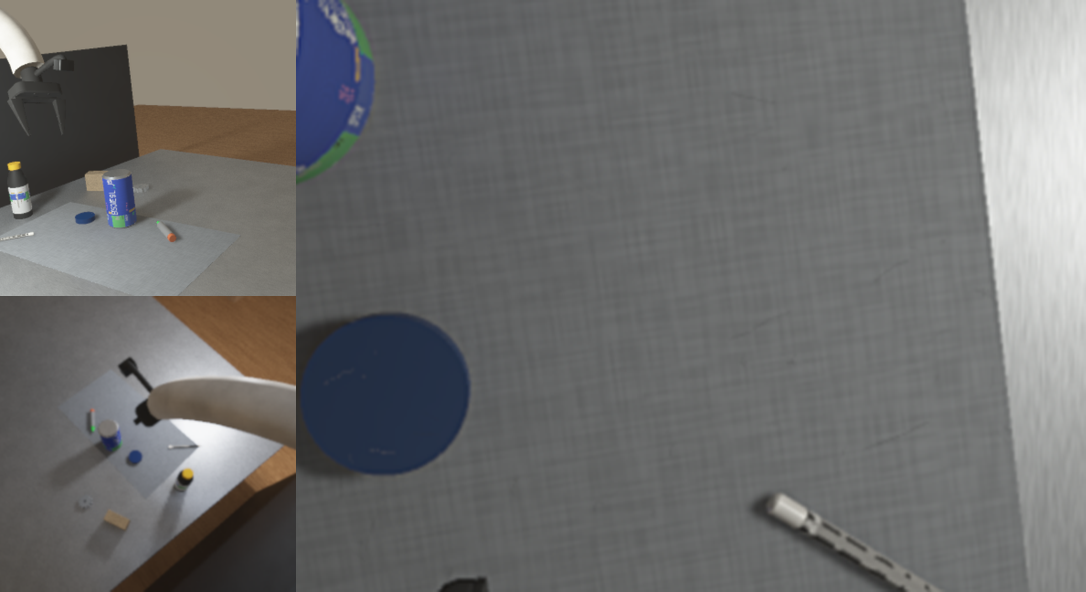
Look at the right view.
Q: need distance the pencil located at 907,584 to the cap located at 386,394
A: Around 18 cm.
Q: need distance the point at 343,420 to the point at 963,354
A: Around 20 cm.
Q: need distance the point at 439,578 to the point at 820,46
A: Around 21 cm.
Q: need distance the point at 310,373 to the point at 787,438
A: Around 15 cm.
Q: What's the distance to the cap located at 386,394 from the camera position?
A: Approximately 34 cm.
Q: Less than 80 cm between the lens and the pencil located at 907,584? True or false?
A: true
